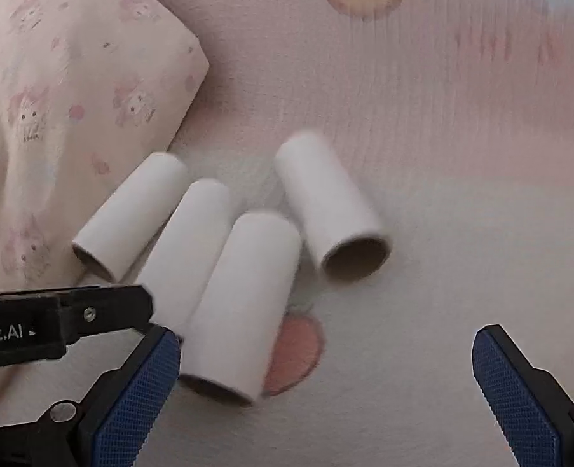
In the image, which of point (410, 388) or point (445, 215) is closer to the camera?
point (410, 388)

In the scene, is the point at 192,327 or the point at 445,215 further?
the point at 445,215

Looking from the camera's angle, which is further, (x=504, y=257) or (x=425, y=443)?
(x=504, y=257)

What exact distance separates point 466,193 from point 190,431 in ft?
0.822

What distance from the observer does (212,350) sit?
0.584 feet

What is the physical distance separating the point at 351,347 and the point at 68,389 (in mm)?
176

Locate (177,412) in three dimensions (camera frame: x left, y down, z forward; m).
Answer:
(0.063, 0.101, 0.199)

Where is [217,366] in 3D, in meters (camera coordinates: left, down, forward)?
(0.033, 0.062, 0.174)

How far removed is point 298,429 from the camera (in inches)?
7.26

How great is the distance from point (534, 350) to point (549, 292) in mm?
45

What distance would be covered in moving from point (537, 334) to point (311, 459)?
14.7 cm

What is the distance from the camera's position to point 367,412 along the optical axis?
0.185 m

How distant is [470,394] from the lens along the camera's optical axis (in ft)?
0.588

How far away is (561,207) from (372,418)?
20.9 cm

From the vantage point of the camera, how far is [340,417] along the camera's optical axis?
0.185 m

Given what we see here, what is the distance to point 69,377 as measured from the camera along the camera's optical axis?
0.679 feet

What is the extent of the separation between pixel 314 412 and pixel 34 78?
0.953 ft

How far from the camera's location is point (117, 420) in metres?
0.075

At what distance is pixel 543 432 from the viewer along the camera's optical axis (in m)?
0.064

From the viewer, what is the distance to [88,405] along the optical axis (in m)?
0.077

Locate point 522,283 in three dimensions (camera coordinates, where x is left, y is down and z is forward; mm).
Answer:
(-151, 34, 218)
